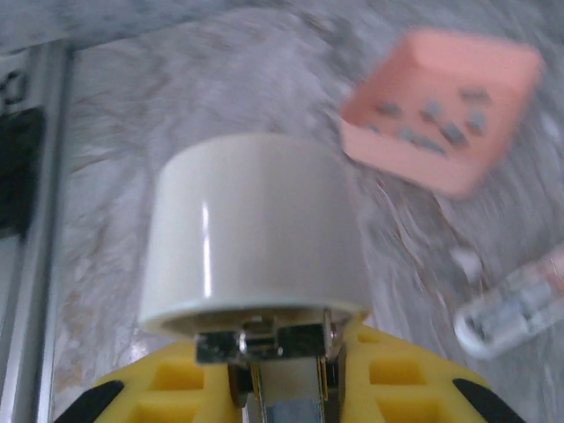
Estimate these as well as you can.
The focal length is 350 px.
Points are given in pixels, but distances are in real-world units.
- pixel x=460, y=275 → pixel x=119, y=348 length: 240 mm
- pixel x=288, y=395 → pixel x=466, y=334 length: 182 mm
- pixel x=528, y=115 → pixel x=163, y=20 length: 566 mm
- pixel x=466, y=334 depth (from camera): 206 mm
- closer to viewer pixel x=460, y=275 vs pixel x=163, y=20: Pixel x=460, y=275
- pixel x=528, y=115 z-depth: 331 mm
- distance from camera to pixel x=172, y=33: 526 mm
